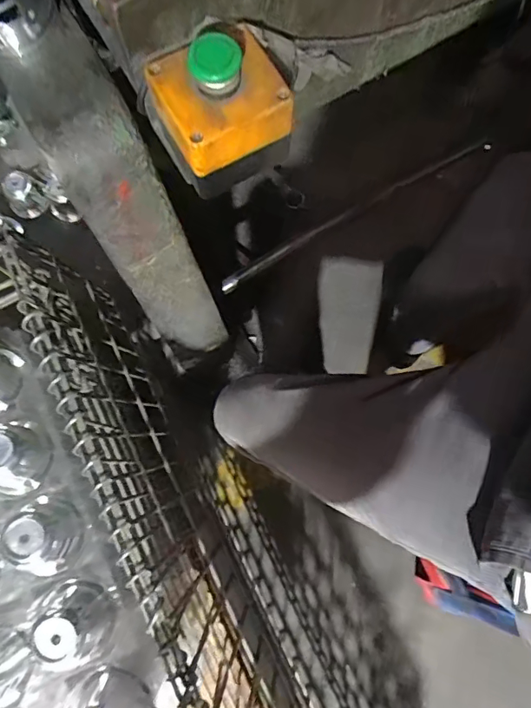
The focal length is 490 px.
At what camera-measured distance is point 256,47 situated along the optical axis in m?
0.33

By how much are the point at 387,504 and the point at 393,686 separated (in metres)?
0.65

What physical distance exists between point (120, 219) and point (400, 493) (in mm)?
411

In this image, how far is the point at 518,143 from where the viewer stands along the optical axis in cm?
98.6

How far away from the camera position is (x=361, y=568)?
93.3 cm

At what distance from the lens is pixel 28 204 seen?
105.0 cm

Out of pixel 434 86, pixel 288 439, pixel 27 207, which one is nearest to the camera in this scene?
pixel 288 439

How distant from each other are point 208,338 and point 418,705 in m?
0.76

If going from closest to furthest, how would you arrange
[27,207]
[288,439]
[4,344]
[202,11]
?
[202,11]
[288,439]
[4,344]
[27,207]

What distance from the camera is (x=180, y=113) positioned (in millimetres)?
311

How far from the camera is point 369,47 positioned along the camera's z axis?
1.438ft

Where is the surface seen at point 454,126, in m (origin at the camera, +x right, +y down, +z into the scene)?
(0.349, -0.422, 0.901)

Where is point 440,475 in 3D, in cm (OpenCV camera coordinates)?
(15.5, 10.8, 43.3)

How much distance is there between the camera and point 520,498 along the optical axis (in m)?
0.39

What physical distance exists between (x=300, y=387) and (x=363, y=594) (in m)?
0.61

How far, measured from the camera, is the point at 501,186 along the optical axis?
62.7 centimetres

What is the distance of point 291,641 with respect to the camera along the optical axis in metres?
0.90

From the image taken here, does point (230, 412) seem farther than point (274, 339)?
No

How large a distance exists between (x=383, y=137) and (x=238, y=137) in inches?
30.66

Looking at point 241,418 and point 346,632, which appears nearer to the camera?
point 241,418

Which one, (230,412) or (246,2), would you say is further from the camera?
(230,412)

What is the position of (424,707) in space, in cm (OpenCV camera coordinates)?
(28.8, 63.9, 88.0)

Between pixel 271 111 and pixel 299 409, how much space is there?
0.911 ft
